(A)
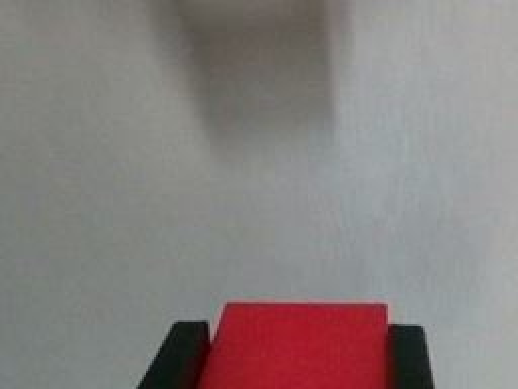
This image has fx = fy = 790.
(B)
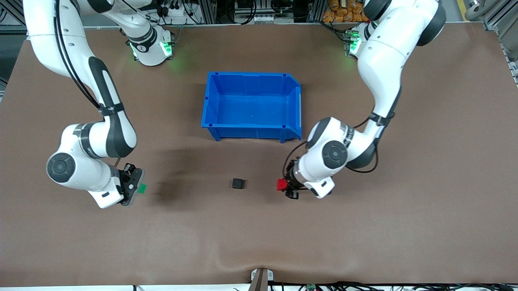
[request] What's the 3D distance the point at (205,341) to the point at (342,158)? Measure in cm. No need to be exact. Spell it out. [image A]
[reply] Eight centimetres.
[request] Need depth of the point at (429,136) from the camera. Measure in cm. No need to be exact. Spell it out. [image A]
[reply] Twenty-one centimetres.
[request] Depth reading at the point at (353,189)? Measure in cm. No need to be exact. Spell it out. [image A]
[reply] Twenty-three centimetres.
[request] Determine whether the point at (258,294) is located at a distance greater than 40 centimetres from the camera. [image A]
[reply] No.
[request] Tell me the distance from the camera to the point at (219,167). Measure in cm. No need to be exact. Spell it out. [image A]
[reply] Twenty-two centimetres.
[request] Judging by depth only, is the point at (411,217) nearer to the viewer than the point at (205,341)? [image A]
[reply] No.
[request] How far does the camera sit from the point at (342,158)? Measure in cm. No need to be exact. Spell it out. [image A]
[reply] Twenty-two centimetres.
